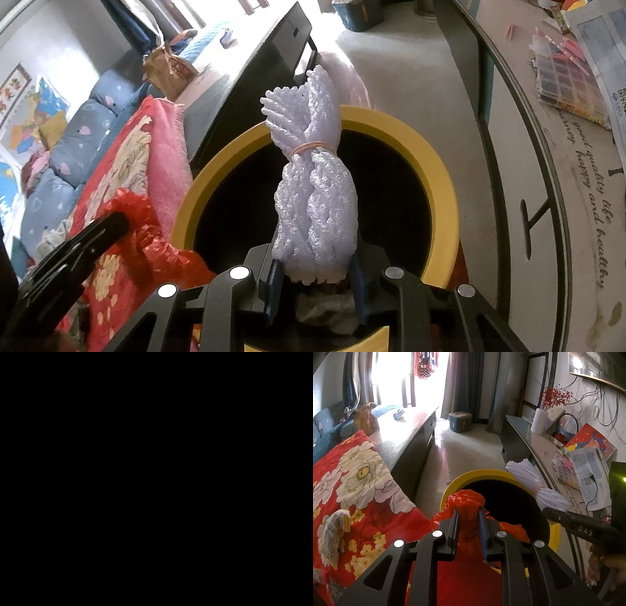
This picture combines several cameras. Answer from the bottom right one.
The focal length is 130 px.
### does the camera sit more than 20 centimeters from the crumpled red plastic bag near column 468, row 502
No

### What distance separates the white vase near column 538, row 421 from the camera?
Close to 75.9 centimeters.

### If you stretched a string from point column 452, row 462 straight to the crumpled red plastic bag near column 468, row 502, how long would it be?
112.7 centimeters or so.

### From the camera's point of view, is point column 452, row 462 or the yellow-rimmed trash bin near column 482, row 473 farther away?
Probably point column 452, row 462.

### Determine whether point column 449, row 467 or the dark coffee table near column 404, row 433 is closer to the camera.
The dark coffee table near column 404, row 433 is closer.

